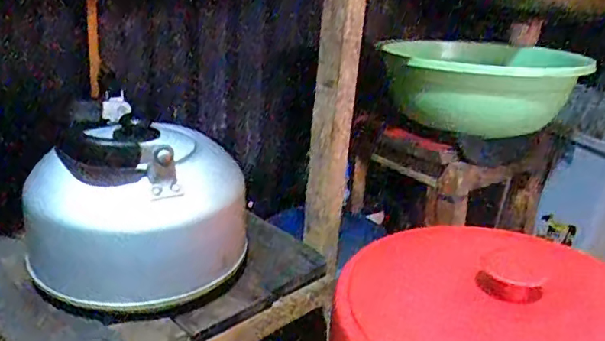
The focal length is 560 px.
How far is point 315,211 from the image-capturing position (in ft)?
2.443

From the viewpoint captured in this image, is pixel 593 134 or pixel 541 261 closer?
pixel 541 261

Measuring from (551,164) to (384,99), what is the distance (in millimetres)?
325

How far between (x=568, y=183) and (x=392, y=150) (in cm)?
34.4

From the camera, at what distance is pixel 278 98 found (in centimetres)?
67.2

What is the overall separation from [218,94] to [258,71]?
0.303ft

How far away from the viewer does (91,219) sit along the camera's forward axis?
1.690 ft

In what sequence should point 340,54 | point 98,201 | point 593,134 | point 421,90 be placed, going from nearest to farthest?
1. point 98,201
2. point 340,54
3. point 421,90
4. point 593,134

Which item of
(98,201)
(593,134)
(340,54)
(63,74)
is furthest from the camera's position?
(593,134)

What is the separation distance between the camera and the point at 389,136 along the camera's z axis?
950mm

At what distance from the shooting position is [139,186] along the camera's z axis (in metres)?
0.505

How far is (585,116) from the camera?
94.8cm

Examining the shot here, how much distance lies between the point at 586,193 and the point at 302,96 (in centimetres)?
66.9

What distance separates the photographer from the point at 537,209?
103.2 centimetres

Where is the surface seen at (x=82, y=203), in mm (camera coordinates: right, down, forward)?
(-202, 30, 512)

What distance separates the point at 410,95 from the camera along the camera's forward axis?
889mm

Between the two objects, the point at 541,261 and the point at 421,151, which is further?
the point at 421,151

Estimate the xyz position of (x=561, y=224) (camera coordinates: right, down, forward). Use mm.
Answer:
(491, 102, 1060)

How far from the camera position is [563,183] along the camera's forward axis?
1.017 meters

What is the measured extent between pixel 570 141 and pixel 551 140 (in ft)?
0.148

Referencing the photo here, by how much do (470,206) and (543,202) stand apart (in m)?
0.177

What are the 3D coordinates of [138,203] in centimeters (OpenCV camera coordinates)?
(-14.9, 3.0, 50.8)

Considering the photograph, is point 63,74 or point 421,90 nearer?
point 63,74
